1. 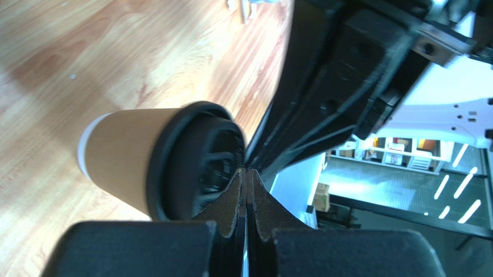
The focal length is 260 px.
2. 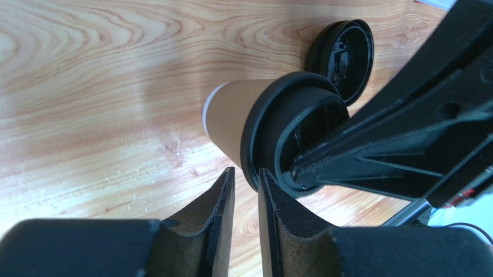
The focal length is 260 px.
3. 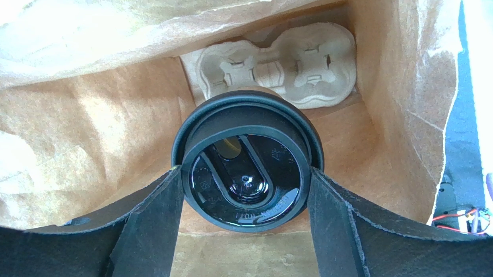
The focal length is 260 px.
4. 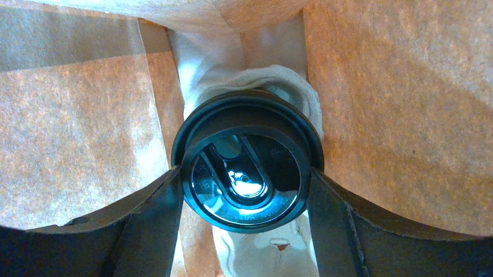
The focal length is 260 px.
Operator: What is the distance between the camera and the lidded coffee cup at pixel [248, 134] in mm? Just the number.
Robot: 132
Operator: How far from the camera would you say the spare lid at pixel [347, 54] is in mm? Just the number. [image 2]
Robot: 289
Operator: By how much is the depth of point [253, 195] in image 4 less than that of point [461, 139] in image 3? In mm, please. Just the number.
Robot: 206
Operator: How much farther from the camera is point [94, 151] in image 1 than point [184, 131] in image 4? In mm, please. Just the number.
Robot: 31
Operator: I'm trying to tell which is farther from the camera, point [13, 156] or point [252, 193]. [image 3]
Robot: point [13, 156]
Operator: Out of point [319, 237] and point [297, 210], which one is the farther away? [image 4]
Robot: point [297, 210]
